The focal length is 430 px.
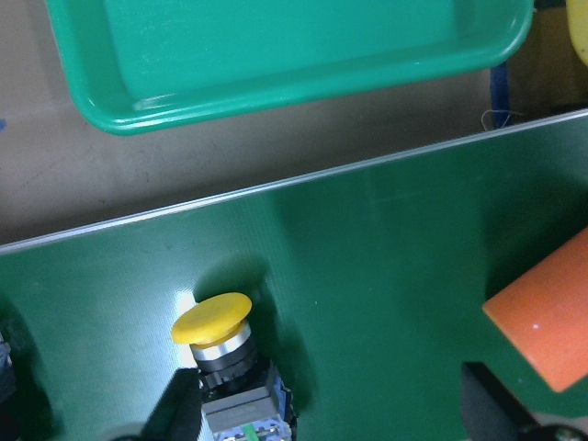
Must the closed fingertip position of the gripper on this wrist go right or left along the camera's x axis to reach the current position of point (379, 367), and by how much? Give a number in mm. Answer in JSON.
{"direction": "right", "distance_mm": 30}

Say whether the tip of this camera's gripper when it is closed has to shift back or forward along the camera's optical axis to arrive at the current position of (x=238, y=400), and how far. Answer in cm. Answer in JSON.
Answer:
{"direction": "forward", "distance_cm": 2.0}

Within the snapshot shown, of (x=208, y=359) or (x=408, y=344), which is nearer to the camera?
(x=208, y=359)

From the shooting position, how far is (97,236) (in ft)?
0.678

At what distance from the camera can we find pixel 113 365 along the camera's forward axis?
0.220 metres

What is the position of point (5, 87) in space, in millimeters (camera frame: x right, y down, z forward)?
(-178, -82, 261)

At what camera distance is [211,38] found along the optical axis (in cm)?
24.9

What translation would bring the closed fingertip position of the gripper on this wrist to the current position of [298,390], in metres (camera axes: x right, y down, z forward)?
(-0.011, 0.029, 0.057)

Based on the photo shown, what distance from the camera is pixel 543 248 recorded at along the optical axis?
7.81 inches

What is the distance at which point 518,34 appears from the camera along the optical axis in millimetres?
220

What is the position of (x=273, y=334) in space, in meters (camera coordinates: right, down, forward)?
(-0.011, 0.057, 0.213)

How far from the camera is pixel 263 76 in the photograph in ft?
0.823

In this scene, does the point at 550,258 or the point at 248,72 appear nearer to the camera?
the point at 550,258

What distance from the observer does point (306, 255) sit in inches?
8.05

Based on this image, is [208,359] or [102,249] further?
[102,249]

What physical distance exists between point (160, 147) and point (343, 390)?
0.177 meters

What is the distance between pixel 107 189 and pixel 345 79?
0.534 ft

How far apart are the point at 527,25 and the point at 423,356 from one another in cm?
17.8

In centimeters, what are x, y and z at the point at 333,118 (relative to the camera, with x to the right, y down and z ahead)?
(2.2, -6.1, 25.8)

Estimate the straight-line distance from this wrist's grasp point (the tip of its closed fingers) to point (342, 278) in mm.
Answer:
55

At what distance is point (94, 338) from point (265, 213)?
0.110 m

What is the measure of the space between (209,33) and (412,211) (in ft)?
0.511

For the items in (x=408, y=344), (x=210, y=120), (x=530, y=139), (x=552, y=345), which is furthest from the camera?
(x=210, y=120)

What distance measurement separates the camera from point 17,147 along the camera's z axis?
10.58 inches

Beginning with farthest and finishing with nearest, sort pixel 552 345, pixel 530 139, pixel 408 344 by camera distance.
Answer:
pixel 408 344, pixel 530 139, pixel 552 345

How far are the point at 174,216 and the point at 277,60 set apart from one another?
0.372ft

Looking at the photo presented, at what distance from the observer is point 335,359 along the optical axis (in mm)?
214
